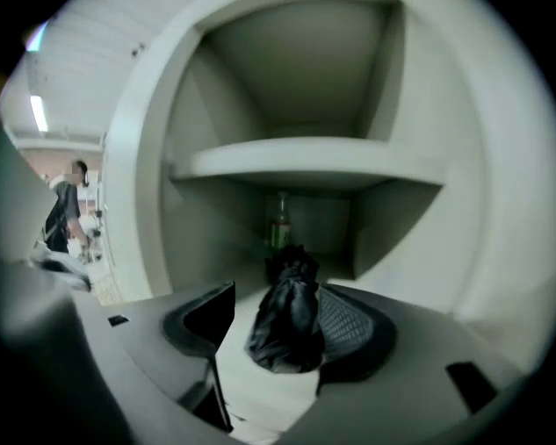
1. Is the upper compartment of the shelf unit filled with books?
No, it looks empty.
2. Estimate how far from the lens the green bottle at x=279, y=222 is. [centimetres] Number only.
40.2
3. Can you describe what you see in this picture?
A gripper holds a crumpled black item in front of a pale shelf unit with a bottle inside, while a person in dark clothing stands in the room to the left.
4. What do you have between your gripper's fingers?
A crumpled black item
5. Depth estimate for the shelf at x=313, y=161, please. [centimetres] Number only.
9.6
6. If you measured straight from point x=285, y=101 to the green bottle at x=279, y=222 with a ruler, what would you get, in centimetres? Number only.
34.8
